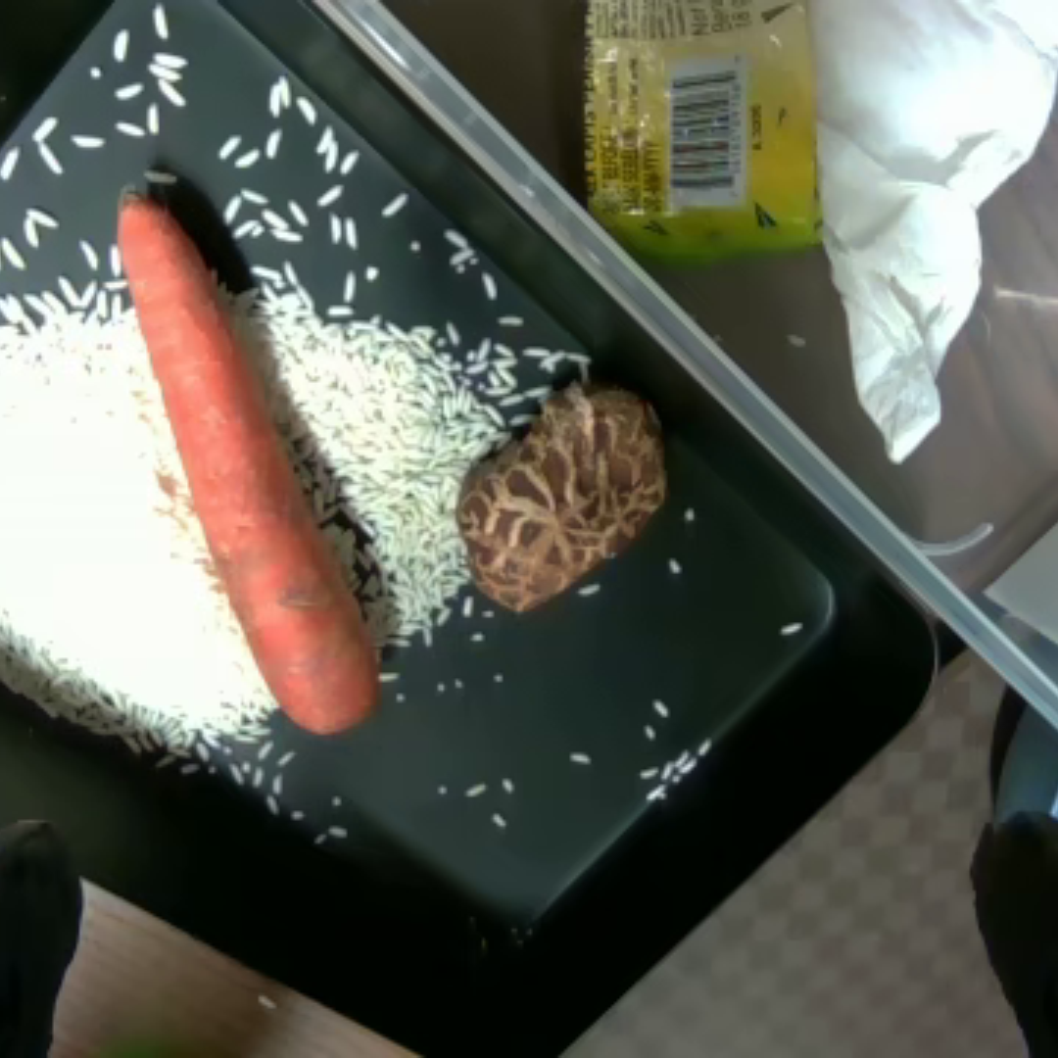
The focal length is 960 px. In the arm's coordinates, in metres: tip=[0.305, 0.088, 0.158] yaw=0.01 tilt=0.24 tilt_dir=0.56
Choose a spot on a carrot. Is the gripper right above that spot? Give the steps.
Carrot: at (298, 612)
Where the gripper would land: (397, 455)
Error right in the picture ≈ -0.027 m
Error up in the picture ≈ -0.031 m
Picture right, in the arm's axes = (cos(yaw), sin(yaw)) = (cos(0.01), sin(0.01)) = (1.000, 0.010)
Picture up, in the arm's axes = (-sin(yaw), cos(yaw)) = (-0.010, 1.000)
Move = error right × picture right + error up × picture up = -0.027 × (1.000, 0.010) + (-0.031) × (-0.010, 1.000) = (-0.027, -0.031) m
New position = tip + move = (0.305, 0.088) + (-0.027, -0.031) = (0.278, 0.057) m
Length of the move = √((-0.027)² + (-0.031)²) = 0.041 m
Lined up (within 0.02 m)? 0.041 ≥ 0.02, so no
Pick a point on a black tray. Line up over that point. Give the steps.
Black tray: at (468, 930)
Where the gripper would land: (397, 455)
Error right in the picture ≈ 0.016 m
Error up in the picture ≈ -0.159 m
Picture right, in the arm's axes = (cos(yaw), sin(yaw)) = (cos(0.01), sin(0.01)) = (1.000, 0.010)
Picture up, in the arm's axes = (-sin(yaw), cos(yaw)) = (-0.010, 1.000)
Move = error right × picture right + error up × picture up = 0.016 × (1.000, 0.010) + (-0.159) × (-0.010, 1.000) = (0.018, -0.159) m
New position = tip + move = (0.305, 0.088) + (0.018, -0.159) = (0.323, -0.071) m
Length of the move = √(0.018² + (-0.159)²) = 0.160 m
Lined up before moving (within 0.02 m)? 0.160 ≥ 0.02, so no
